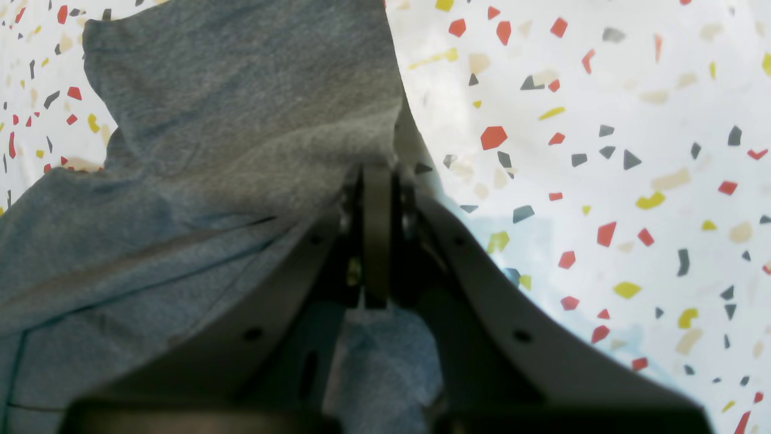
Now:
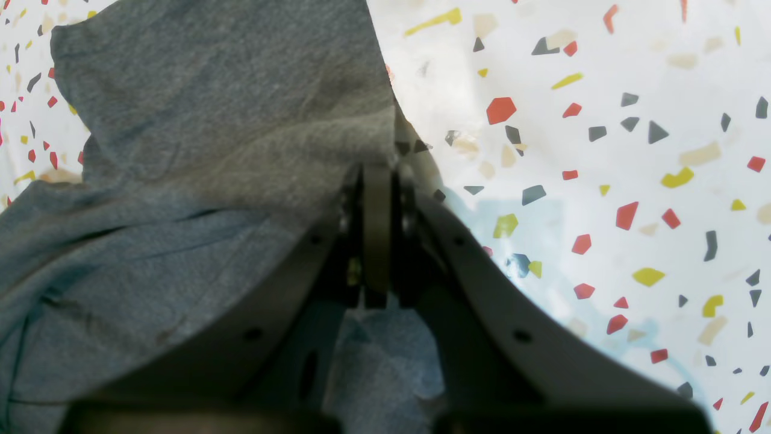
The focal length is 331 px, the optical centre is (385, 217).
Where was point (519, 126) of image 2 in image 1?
[510, 152]
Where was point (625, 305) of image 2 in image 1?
[607, 316]
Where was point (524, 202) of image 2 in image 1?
[514, 221]
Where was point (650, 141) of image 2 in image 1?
[625, 167]
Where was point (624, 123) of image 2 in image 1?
[602, 151]
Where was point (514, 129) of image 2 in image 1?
[505, 154]
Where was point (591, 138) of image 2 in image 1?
[574, 164]
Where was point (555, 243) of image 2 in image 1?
[542, 258]
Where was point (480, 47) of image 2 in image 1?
[475, 82]
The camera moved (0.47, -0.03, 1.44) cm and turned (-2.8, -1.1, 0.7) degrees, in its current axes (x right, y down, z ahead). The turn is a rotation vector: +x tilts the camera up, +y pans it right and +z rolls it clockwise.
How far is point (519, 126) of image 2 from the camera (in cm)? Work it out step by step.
Match in image 1: (510, 152)
Lens distortion: small
Without the rotation = (510, 152) rotated by (2.8, 1.1, -0.7) degrees = (518, 133)
Shift in y = 133 − 126 = 7 px, too small to triangulate
Depth by eye ≈ 16.5 cm
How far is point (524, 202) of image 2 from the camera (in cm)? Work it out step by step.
Match in image 1: (514, 221)
Lens distortion: small
Without the rotation = (514, 221) rotated by (2.8, 1.1, -0.7) degrees = (521, 203)
Shift in x = 521 − 524 = -3 px, too small to triangulate
Depth by eye ≈ 17.1 cm
